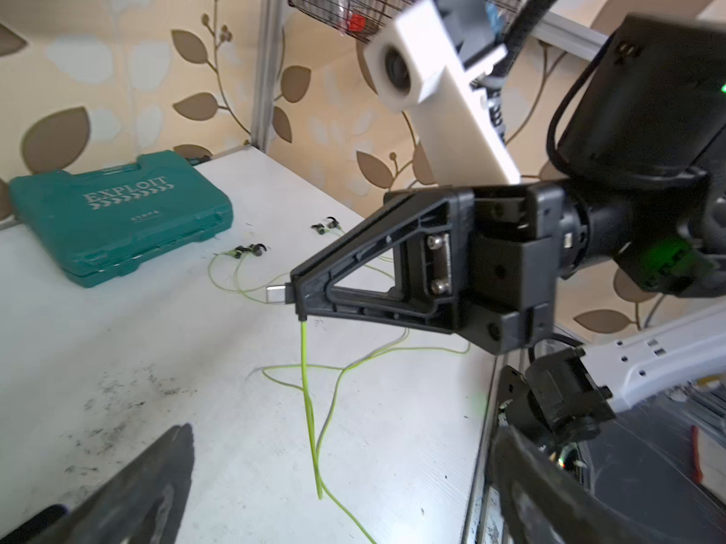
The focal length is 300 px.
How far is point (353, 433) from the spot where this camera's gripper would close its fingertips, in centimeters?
31.9

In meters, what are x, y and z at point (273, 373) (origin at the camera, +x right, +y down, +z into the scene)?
(-0.119, 0.126, 0.396)

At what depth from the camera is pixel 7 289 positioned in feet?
1.135

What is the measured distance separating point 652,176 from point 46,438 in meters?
0.510

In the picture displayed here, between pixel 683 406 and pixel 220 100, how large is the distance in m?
1.125

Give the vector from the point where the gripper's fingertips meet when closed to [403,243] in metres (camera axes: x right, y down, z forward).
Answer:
(0.027, -0.064, 0.067)

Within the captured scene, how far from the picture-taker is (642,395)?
1.147 feet

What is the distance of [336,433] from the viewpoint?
1.227 ft

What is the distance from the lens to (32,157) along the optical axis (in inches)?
16.10

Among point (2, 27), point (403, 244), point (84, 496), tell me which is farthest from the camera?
point (2, 27)

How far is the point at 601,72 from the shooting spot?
0.169 metres

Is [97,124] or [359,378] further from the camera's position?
[97,124]

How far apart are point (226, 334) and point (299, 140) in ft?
1.778

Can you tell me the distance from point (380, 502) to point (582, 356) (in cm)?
29.1

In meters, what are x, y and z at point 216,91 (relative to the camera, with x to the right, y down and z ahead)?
(-0.316, -0.363, 0.628)

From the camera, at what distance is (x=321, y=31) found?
0.630m

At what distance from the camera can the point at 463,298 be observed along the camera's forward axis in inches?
6.25

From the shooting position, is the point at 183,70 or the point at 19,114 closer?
the point at 19,114

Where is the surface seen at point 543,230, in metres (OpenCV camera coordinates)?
(0.077, -0.017, 0.135)

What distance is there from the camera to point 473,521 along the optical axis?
36.5 centimetres

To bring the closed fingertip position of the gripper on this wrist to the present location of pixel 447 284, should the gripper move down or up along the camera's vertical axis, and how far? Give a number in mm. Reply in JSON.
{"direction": "up", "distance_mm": 44}

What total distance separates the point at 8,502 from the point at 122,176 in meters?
0.404

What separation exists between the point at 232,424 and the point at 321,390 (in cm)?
11.6

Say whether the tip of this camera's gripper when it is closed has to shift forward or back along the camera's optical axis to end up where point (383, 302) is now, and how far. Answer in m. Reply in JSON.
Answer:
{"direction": "forward", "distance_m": 0.063}

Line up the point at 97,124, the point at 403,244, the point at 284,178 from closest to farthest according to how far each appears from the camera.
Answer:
the point at 403,244 < the point at 97,124 < the point at 284,178

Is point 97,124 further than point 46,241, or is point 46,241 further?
point 97,124

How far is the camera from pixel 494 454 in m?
0.098
